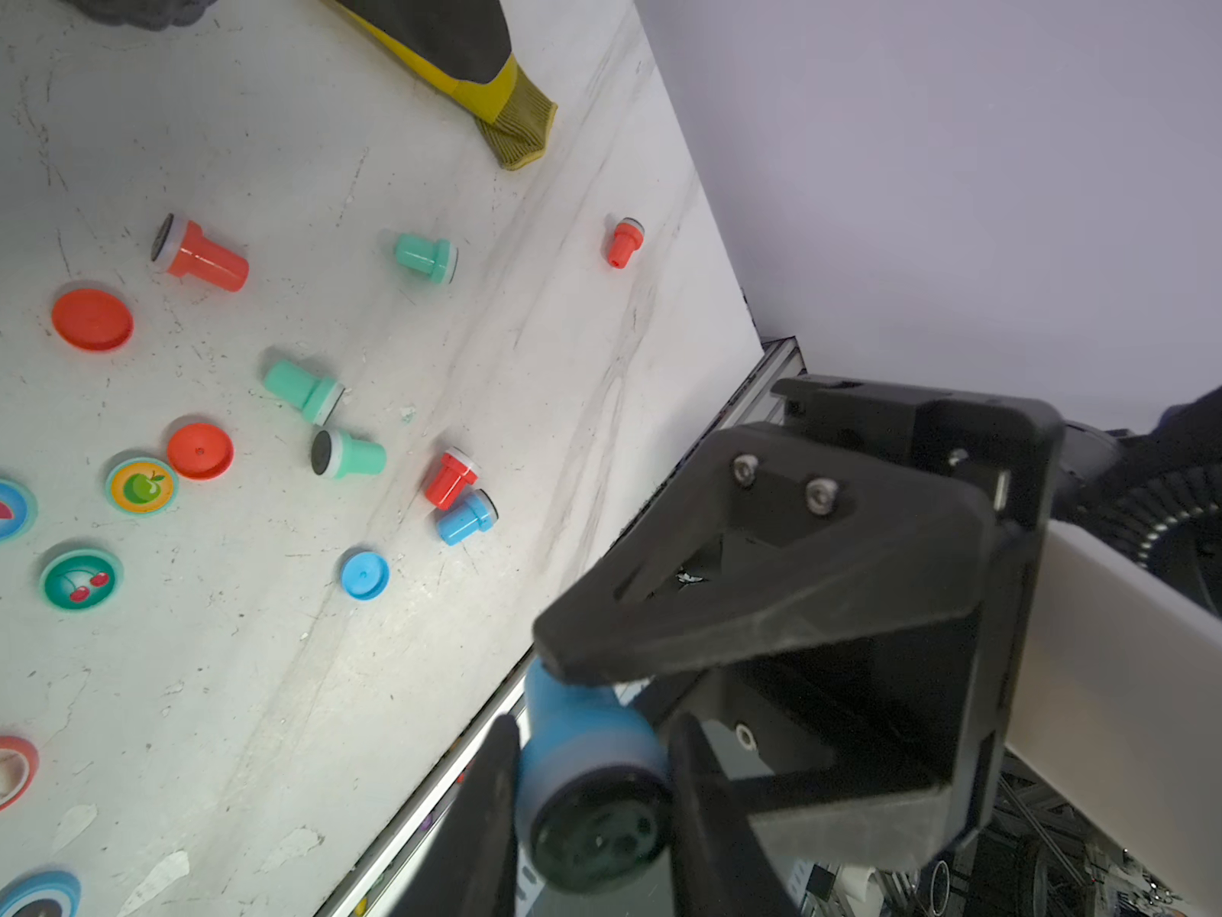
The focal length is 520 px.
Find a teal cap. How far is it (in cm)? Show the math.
Position in the image: (429, 256)
Endpoints: (395, 254), (456, 263)
Size in pixels = √((456 − 395)² + (263 − 254)²) = 62 px
Actual size ≈ 3.7 cm
Distance = focal length × actual size / size in pixels = 520 × 3.7 / 62 = 31.0 cm
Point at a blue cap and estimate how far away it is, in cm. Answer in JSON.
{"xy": [363, 575], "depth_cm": 30.7}
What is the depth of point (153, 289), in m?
0.251
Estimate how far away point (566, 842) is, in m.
0.080
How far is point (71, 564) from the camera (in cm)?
22.3
